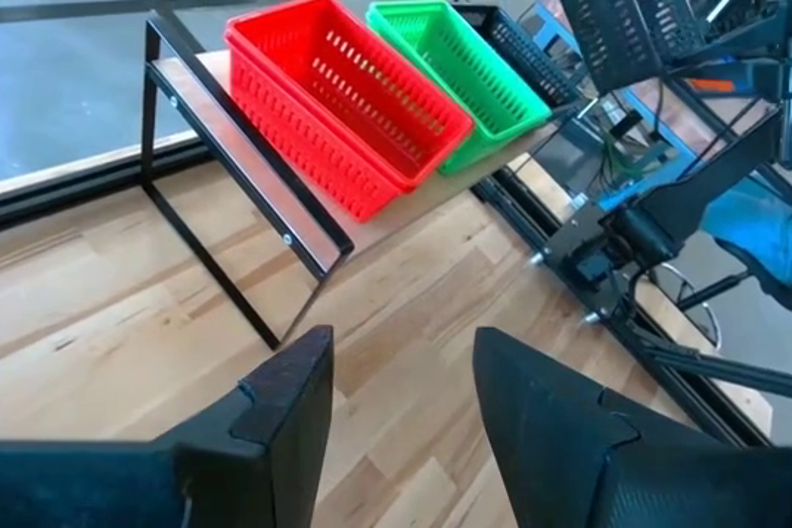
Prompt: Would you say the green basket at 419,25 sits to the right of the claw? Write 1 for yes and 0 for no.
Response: 1

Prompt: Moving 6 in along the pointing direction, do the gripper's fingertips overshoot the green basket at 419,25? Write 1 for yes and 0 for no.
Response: 0

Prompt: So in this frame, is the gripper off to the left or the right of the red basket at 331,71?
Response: Right

